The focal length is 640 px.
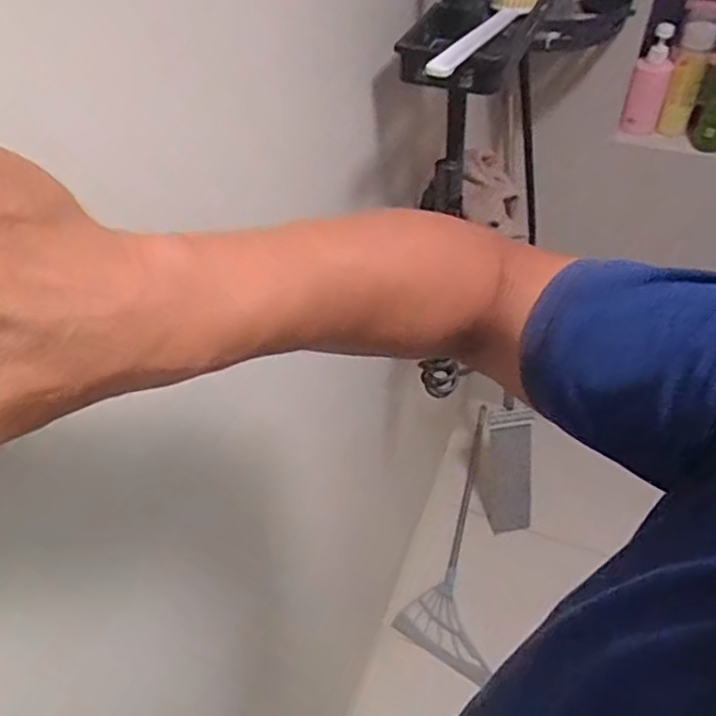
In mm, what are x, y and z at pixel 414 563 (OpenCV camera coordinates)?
(144, 530, 1649)

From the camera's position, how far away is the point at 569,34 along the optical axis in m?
1.029

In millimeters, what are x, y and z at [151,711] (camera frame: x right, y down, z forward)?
(-413, 707, 1282)

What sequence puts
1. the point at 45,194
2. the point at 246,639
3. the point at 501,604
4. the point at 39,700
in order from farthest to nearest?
1. the point at 501,604
2. the point at 246,639
3. the point at 39,700
4. the point at 45,194

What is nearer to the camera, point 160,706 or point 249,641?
point 160,706

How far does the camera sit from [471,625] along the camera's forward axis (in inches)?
65.32

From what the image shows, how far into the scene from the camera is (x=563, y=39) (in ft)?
3.384

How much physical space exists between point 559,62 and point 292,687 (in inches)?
55.69

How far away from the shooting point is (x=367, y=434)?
1.620 meters

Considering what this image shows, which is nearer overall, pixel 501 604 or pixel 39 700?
pixel 39 700

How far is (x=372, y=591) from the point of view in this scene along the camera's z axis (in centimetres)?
159.6

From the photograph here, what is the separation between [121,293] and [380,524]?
1483 mm

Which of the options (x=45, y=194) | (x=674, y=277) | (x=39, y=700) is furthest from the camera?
(x=39, y=700)

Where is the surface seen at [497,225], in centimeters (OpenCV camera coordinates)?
(19.3, -18.3, 88.1)

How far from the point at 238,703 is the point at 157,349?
138.6 centimetres

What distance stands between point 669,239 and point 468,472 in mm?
741

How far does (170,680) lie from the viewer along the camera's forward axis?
1.333 meters

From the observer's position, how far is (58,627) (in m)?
1.244

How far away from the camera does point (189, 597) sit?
1.426m

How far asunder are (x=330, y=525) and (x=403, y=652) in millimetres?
358

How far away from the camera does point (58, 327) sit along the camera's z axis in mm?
207

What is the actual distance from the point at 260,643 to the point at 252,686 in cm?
8.6
